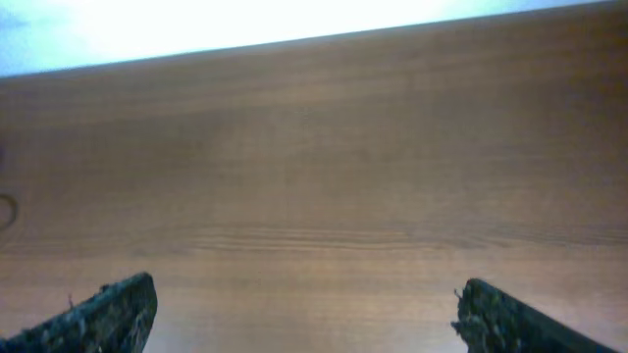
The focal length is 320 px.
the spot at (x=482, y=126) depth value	517 millimeters
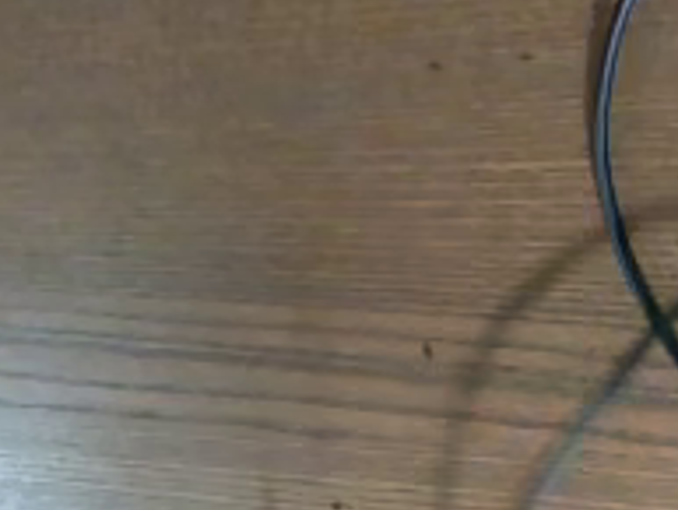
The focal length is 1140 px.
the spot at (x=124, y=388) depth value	334 millimeters
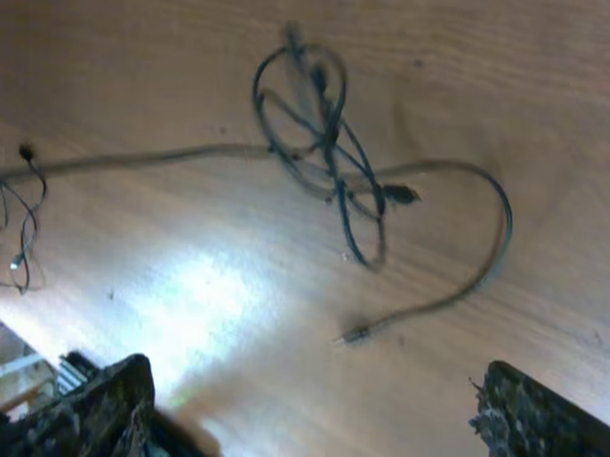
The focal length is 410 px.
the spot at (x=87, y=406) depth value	70 millimeters
